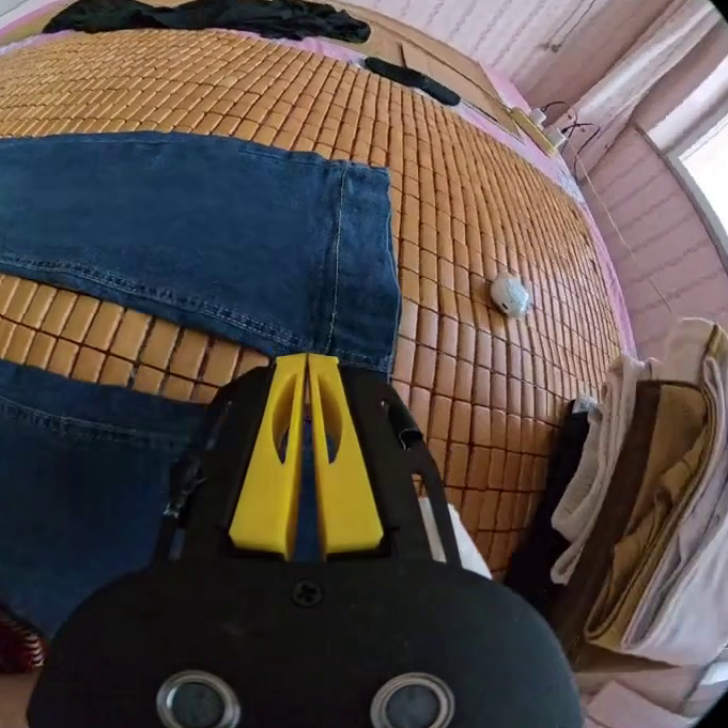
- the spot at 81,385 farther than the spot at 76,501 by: 2.3 cm
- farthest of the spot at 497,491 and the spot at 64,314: the spot at 497,491
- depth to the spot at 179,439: 16.0 cm
